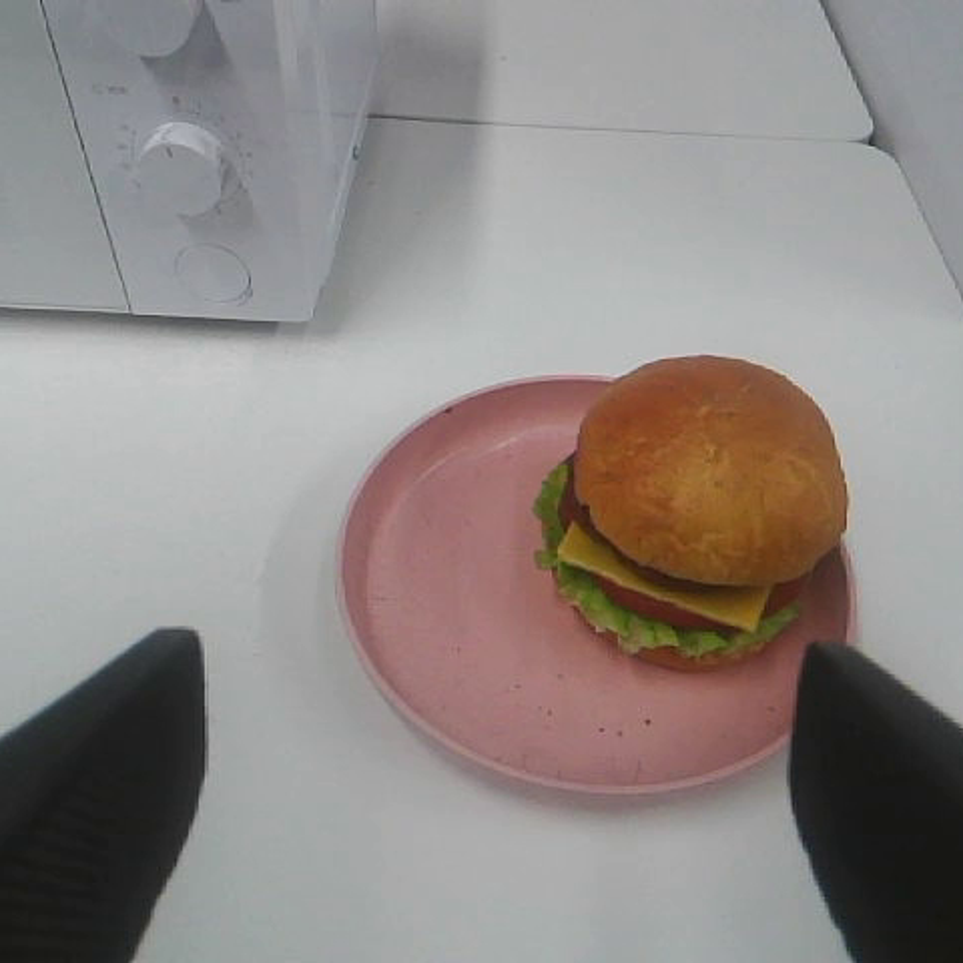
Operator: Hey, if I nudge the gripper 0.3 metres forward, are the fingertips going to end up short of the burger at (709, 512)? Return JSON.
Robot: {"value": false}
Operator: Would a 0.1 metres advance along the gripper axis move the fingertips beyond the level of the pink plate at (452, 604)? Return JSON.
Robot: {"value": false}
Operator: Which way along the image's horizontal axis does the burger at (709, 512) need to go to meet the pink plate at (452, 604)? Reply with left or right. Return JSON.
Robot: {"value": "left"}
